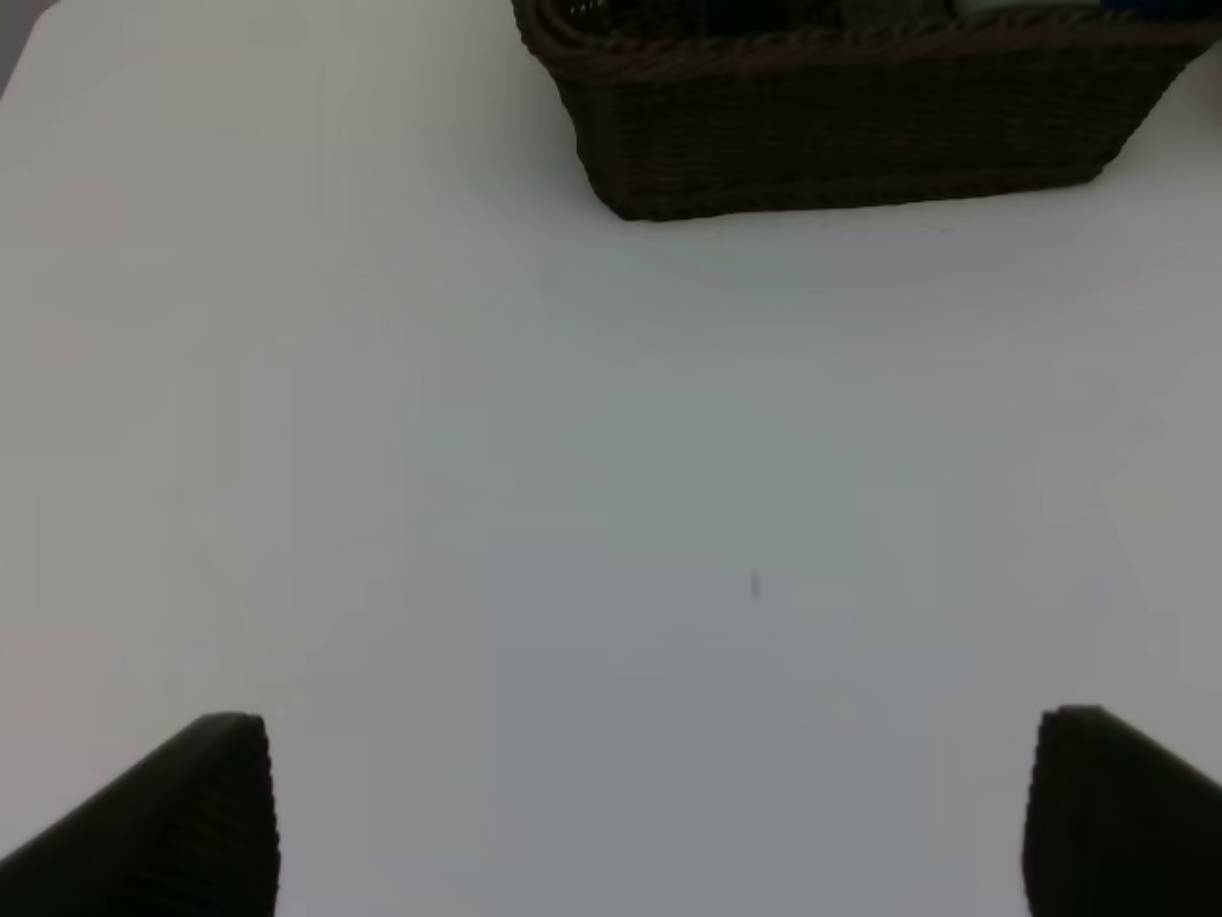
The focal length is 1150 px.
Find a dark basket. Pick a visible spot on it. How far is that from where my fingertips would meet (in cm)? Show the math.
Where the fingertips would meet: at (652, 747), depth ~ 12.4 cm
Dark basket: at (860, 136), depth ~ 48.3 cm
Ahead = object depth - fingertip depth = 48.3 - 12.4 = 35.9 cm
Right of the fingertips ~ 9.6 cm
Down from the fingertips ~ -16.6 cm
Distance = sqrt(ahead**2 + right**2 + down**2) = sqrt(35.9**2 + 9.6**2 + (-16.6)**2) = 40.7 cm
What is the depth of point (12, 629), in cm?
41.0
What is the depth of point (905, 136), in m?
0.486
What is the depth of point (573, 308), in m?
0.497
